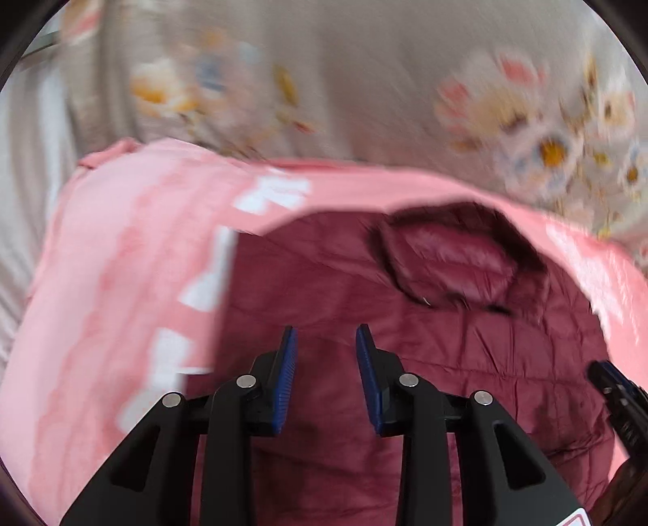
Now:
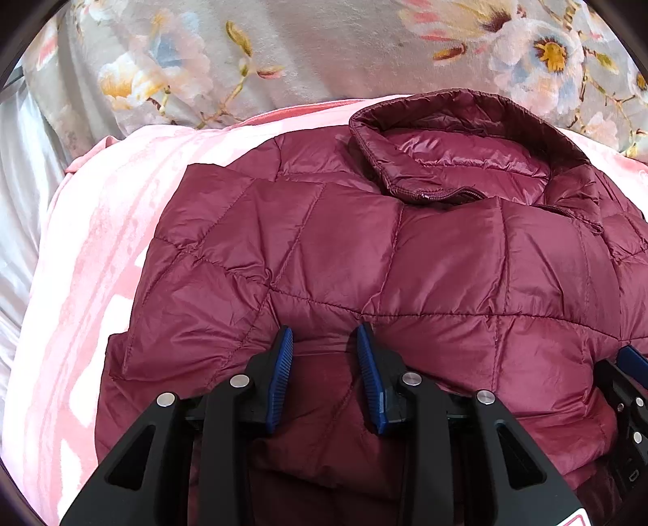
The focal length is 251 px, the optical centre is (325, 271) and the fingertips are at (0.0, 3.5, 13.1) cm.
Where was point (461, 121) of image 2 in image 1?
[460, 222]
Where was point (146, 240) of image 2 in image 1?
[188, 279]
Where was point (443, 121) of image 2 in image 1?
[446, 219]
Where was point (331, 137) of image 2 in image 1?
[359, 224]
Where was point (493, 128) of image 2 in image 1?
[483, 230]
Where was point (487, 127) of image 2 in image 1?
[478, 229]
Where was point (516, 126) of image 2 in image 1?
[501, 232]
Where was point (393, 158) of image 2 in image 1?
[408, 263]
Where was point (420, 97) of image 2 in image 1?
[435, 204]
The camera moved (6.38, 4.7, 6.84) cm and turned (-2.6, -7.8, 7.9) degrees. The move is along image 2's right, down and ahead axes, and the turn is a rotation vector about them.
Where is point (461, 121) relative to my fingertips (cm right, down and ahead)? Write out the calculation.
Same point in image 1: (460, 222)
Lens distortion: too large to triangulate
Estimated depth ~ 19.0 cm
Right of the camera ~ 13.6 cm
Down from the camera ~ -15.0 cm
Offset = (right, down, depth) - fingertips = (13.6, -15.0, 19.0) - (0.0, 3.5, 13.1) = (13.6, -18.5, 5.9) cm
Would closing now pinch that exact spot? no
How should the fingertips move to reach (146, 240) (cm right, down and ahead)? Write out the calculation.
Same point in image 1: (188, 279)
Lens distortion: too large to triangulate
Estimated depth ~ 20.6 cm
Right of the camera ~ -18.2 cm
Down from the camera ~ -3.1 cm
Offset = (right, down, depth) - fingertips = (-18.2, -3.1, 20.6) - (0.0, 3.5, 13.1) = (-18.2, -6.6, 7.5) cm
Would closing now pinch that exact spot? no
